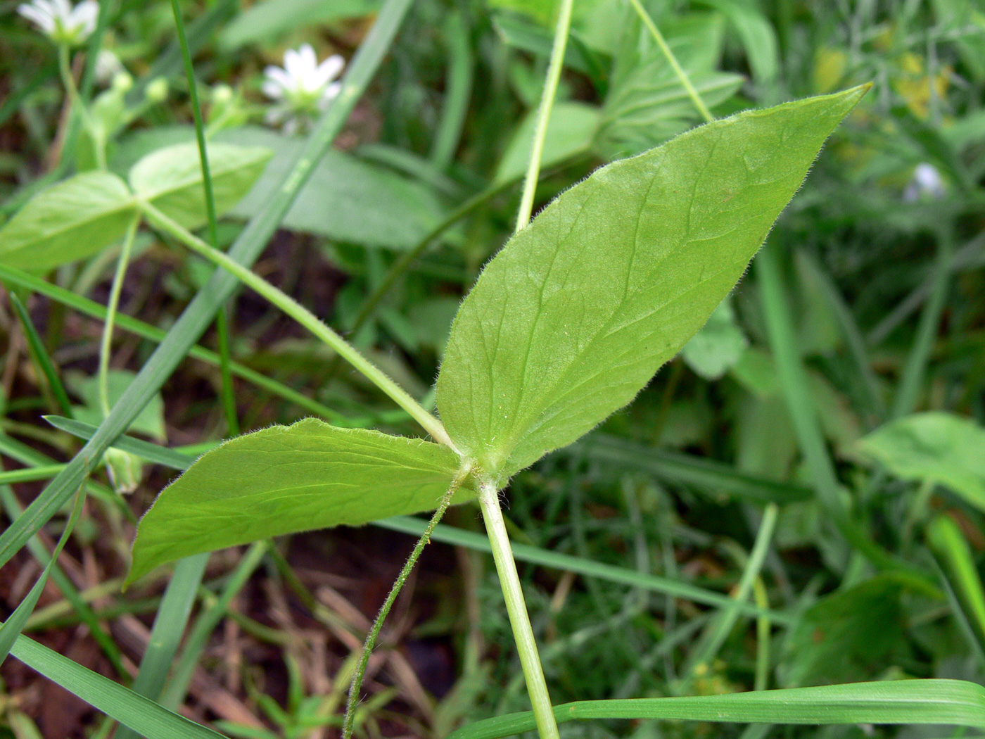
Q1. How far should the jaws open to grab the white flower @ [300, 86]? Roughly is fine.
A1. roughly 16 millimeters

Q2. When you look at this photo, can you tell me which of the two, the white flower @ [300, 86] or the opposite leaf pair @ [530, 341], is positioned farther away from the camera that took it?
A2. the white flower

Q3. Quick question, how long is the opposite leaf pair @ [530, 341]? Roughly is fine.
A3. roughly 79 millimeters

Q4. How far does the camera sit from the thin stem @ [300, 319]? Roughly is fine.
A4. roughly 92 millimeters

